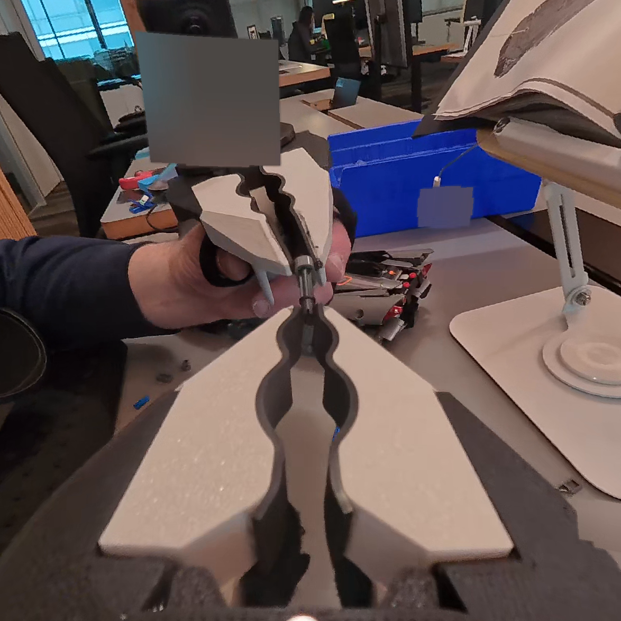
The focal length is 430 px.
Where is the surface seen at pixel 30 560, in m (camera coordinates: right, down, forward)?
(-0.041, 0.037, 0.058)

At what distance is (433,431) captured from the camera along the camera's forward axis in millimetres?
82

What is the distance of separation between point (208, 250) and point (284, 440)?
0.171 m

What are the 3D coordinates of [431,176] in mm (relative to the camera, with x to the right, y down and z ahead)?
(160, -171, 587)

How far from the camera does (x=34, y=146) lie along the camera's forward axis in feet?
14.492

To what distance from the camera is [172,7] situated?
22.3 cm

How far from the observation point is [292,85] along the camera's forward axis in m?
1.885

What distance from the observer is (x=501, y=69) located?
0.366m

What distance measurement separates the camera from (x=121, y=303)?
37.2 cm

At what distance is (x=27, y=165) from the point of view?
13.348 feet

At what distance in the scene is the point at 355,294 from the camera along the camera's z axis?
0.381 m

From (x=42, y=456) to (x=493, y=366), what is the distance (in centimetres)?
37.8

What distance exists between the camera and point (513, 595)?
0.055 m

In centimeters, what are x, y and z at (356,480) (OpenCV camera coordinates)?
(0.8, 3.0, 7.1)
